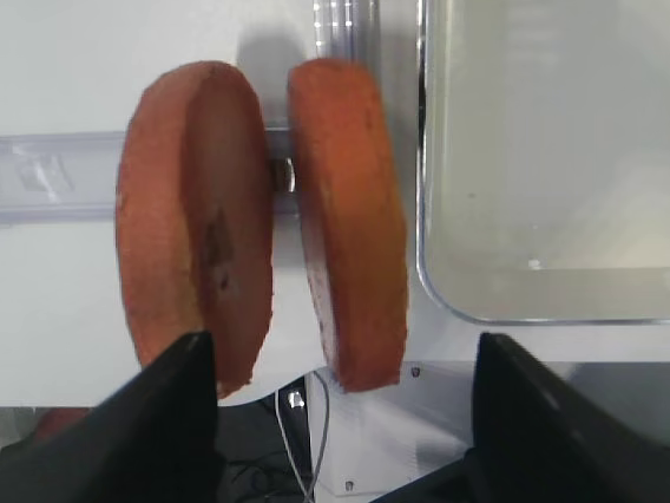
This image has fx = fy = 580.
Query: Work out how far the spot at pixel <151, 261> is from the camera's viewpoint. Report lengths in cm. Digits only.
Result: 12.7
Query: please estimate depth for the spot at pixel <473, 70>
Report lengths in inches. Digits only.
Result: 7.9
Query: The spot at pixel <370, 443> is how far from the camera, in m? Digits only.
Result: 0.579
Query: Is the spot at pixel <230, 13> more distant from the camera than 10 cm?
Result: yes
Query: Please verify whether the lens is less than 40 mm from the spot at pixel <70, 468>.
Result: no
